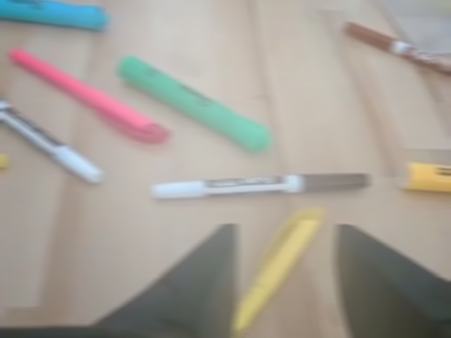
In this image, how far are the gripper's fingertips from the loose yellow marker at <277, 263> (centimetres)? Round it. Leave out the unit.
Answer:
12
